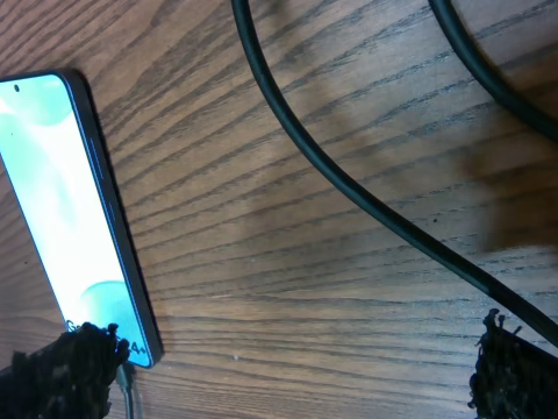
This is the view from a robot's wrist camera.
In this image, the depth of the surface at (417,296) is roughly 13 cm.
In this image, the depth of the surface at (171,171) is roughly 16 cm.
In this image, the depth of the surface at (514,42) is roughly 9 cm.
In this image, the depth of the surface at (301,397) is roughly 18 cm.
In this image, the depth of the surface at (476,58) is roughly 9 cm.
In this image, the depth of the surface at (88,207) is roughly 18 cm.
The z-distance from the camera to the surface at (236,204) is 15 cm.
